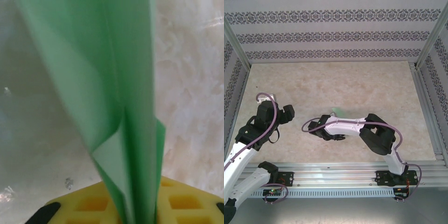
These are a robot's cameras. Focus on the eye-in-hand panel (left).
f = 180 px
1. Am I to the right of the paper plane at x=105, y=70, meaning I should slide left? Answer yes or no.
Yes.
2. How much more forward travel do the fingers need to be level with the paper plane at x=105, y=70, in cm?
3.9
